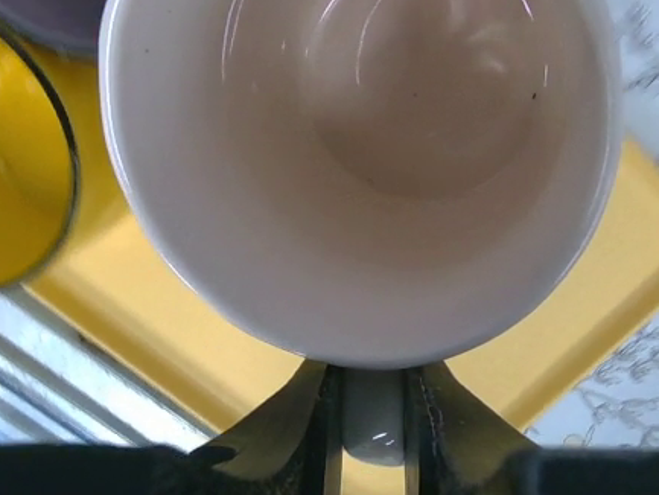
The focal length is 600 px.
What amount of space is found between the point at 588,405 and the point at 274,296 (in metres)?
0.216

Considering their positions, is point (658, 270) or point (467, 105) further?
point (658, 270)

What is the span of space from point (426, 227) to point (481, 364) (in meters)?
0.150

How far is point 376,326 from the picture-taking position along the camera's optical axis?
117 mm

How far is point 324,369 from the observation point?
4.45 inches

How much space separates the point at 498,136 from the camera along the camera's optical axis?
0.146 metres

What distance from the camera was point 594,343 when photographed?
0.855 feet

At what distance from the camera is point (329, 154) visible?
0.535 feet

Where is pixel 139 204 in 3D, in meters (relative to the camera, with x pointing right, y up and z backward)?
(-0.034, 0.008, -0.111)

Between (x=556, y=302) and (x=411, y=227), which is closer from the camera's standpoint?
(x=411, y=227)

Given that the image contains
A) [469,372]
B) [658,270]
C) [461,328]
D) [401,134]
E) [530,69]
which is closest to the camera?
[461,328]

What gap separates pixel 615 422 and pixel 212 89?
0.250 m

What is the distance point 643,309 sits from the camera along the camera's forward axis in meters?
0.249

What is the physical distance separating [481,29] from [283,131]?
5.5 centimetres

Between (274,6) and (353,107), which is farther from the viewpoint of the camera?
(353,107)

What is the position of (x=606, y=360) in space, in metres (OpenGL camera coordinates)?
(0.130, -0.053, -0.267)

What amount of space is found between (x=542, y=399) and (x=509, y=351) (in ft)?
0.092

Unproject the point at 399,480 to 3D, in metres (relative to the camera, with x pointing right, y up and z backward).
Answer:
(0.036, -0.119, -0.297)

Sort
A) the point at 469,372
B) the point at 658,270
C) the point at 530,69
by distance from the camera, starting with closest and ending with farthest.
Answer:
the point at 530,69
the point at 658,270
the point at 469,372

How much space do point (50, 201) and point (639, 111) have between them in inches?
9.45

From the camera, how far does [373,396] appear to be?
0.126 metres

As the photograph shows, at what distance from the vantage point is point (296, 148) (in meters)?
0.155

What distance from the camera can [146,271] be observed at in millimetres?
280
